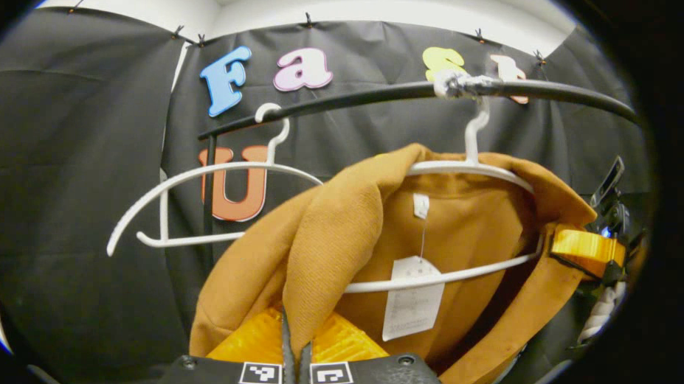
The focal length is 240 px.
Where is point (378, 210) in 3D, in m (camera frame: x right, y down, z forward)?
(0.020, 0.011, 0.123)

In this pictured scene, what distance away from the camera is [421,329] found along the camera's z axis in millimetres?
158

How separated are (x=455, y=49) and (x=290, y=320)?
996 millimetres

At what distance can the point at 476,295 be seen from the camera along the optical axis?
170mm

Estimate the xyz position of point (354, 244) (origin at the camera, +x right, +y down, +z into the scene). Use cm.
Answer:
(0.7, 2.9, 11.3)

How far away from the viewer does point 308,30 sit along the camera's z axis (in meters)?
0.706

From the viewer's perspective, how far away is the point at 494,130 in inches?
25.26

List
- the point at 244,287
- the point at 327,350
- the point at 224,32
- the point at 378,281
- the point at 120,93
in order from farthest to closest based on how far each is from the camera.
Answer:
the point at 224,32 > the point at 120,93 > the point at 378,281 > the point at 244,287 > the point at 327,350

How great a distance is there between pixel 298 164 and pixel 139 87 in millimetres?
699

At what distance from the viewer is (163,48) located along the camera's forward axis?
58.8cm

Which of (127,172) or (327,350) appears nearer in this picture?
(327,350)

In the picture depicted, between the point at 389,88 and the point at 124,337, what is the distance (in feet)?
3.605

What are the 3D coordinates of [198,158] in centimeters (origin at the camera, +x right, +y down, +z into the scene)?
(-50.4, -14.0, 71.7)

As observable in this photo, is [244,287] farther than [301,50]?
No

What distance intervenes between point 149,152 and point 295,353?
882 millimetres

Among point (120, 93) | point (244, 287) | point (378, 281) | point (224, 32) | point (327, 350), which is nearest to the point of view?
point (327, 350)

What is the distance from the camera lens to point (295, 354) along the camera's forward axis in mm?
77

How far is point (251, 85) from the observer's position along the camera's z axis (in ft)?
2.323

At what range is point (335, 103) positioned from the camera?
0.217 m

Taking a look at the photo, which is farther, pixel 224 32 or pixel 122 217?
pixel 224 32

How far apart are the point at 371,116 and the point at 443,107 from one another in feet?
0.807

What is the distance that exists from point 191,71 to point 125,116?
356 millimetres

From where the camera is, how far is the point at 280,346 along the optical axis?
8.0 cm
